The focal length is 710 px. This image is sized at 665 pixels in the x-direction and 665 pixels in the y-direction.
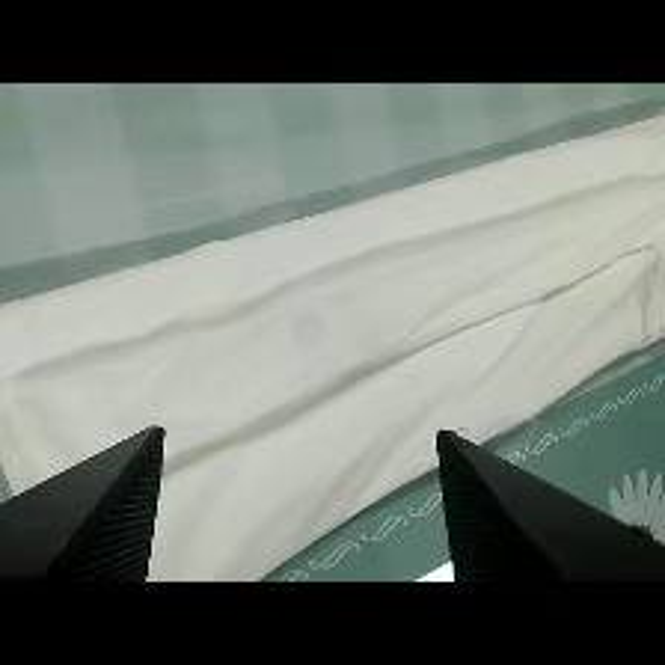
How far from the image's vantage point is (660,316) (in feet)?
1.744

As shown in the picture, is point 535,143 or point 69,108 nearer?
point 69,108

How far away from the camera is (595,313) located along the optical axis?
48.7cm

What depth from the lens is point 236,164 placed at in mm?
331

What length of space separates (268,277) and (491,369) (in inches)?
6.45

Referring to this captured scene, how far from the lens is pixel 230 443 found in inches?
13.10

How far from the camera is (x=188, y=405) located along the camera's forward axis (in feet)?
1.052

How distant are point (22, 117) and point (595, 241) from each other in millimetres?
369

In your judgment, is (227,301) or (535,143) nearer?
(227,301)

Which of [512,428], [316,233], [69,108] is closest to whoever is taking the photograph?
[69,108]

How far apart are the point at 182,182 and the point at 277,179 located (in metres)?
0.049

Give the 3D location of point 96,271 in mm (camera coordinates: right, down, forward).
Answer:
(-88, -30, 297)

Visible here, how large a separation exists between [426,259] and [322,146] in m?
0.088

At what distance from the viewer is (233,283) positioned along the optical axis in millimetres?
332

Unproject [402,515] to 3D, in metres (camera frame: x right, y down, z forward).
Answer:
(0.051, 0.094, 0.392)

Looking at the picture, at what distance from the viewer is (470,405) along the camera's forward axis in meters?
0.422

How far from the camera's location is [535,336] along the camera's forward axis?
0.453 metres

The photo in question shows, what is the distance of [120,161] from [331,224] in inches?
4.35

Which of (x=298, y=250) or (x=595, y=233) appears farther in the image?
(x=595, y=233)

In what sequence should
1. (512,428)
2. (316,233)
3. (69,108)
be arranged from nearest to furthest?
(69,108), (316,233), (512,428)

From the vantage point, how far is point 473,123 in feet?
1.370

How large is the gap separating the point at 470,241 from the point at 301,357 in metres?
0.134

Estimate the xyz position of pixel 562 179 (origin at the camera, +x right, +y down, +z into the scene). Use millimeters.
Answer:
(164, -107, 462)
